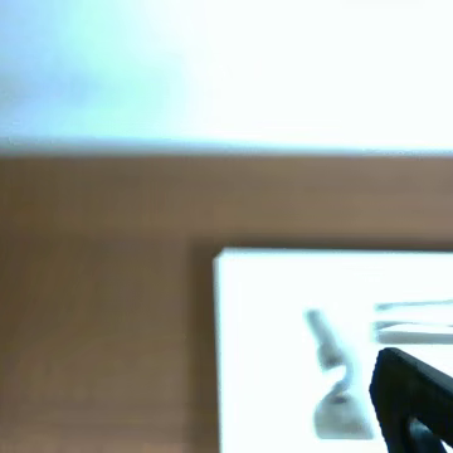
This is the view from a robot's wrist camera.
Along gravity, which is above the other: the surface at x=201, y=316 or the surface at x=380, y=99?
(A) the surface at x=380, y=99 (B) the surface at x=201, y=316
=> A
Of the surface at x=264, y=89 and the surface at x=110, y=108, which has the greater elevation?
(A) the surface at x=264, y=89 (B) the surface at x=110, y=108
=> A
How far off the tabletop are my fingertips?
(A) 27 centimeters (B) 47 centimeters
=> B
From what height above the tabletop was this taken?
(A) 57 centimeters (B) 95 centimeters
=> A
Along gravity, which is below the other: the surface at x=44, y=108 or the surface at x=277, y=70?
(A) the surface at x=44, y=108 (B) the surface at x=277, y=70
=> A
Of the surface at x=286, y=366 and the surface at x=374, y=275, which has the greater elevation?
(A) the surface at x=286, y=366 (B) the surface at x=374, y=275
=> B
